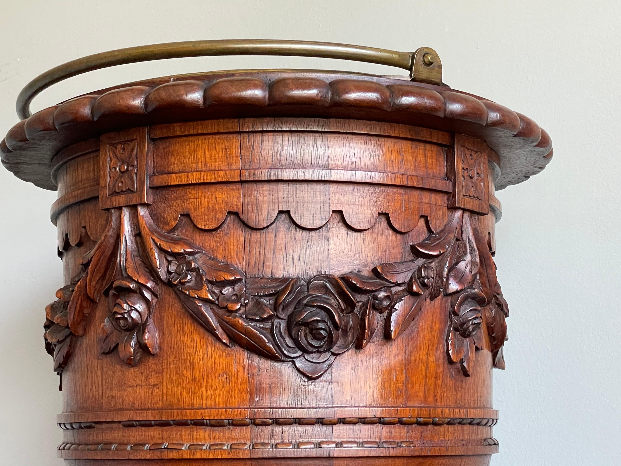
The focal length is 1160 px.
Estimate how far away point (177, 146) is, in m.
0.67
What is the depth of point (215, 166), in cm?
66.0
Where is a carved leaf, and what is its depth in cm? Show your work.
Pixel: (104, 258)
Edges: (92, 299), (116, 209)
Apparent span = sqrt((116 - 92)**2 + (299 - 209)**2) = 93 px
True span ~ 5.4 cm
Depth = focal length * true span / apparent span = 1160 * 5.4 / 93 = 67.4 cm
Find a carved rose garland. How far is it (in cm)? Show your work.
Pixel: (278, 301)
Edges: (57, 295), (505, 301)
Apparent span = sqrt((505 - 57)**2 + (301 - 295)**2) = 448 px
True span ~ 25.3 cm
Depth = focal length * true span / apparent span = 1160 * 25.3 / 448 = 65.5 cm
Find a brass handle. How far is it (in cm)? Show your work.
Pixel: (211, 48)
Edges: (18, 95), (435, 51)
Apparent span = sqrt((435 - 18)**2 + (95 - 51)**2) = 419 px
True span ~ 24.5 cm
Depth = focal length * true span / apparent span = 1160 * 24.5 / 419 = 67.8 cm
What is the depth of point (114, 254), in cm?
67.2
